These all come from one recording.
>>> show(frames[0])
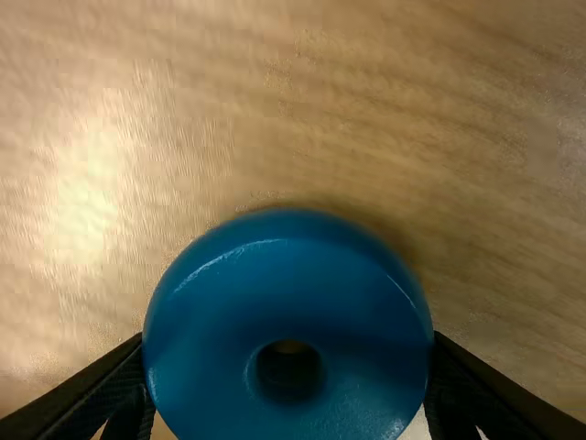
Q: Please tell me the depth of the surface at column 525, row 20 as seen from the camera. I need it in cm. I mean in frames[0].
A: 7.7
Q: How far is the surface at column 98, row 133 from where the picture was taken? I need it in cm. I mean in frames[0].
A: 8.4
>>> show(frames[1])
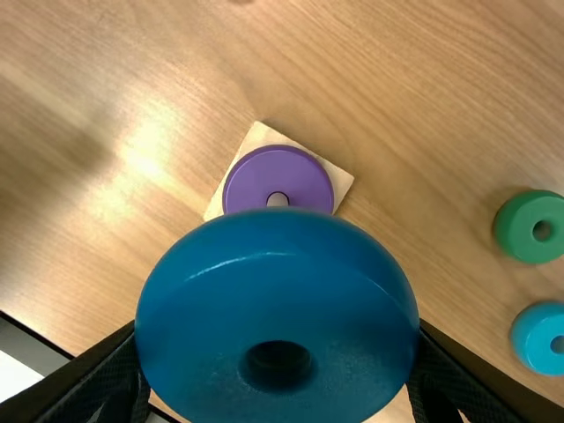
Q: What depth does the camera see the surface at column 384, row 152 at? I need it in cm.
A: 26.5
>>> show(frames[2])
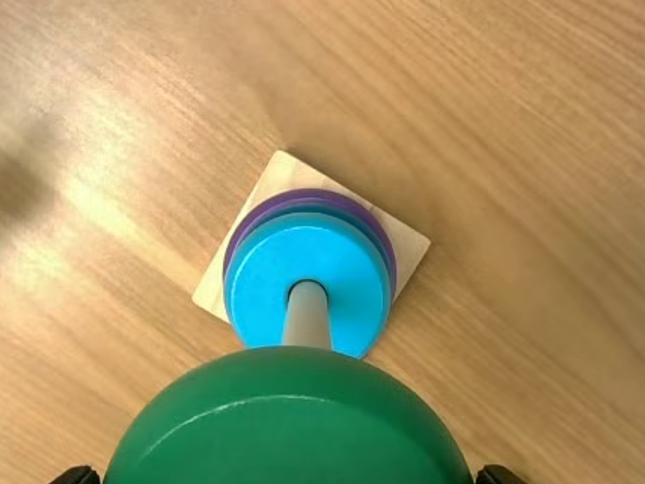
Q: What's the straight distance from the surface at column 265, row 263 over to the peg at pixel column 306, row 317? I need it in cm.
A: 4.4
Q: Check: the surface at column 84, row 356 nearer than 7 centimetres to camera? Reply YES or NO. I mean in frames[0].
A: NO
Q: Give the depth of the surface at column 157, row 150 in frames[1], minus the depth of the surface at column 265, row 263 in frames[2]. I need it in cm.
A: 4.9
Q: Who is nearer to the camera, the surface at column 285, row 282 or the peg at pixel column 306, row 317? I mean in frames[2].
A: peg at pixel column 306, row 317
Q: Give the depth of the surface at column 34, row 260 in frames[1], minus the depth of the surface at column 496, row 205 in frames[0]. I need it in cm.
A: 19.6
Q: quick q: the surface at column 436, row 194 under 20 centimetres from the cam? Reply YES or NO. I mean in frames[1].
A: NO
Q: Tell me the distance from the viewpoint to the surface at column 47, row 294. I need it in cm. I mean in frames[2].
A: 29.4
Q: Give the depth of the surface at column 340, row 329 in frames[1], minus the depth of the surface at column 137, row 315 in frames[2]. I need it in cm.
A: -22.1
